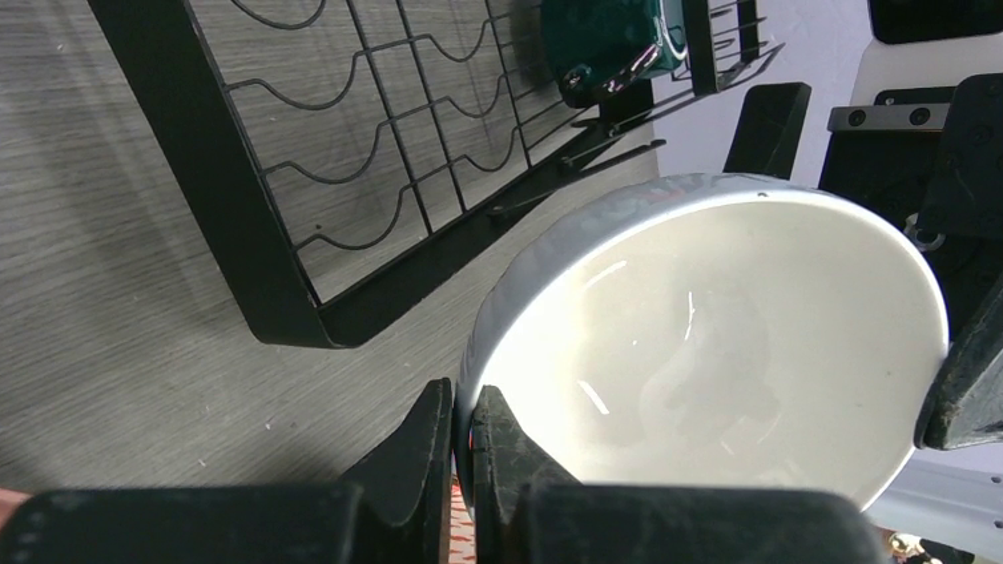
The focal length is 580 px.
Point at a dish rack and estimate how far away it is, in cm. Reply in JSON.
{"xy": [385, 220], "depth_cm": 32.9}
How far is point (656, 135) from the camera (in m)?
0.720
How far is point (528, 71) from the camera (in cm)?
42.1
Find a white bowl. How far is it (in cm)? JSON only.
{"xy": [707, 346], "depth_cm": 16.5}
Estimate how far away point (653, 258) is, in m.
0.148
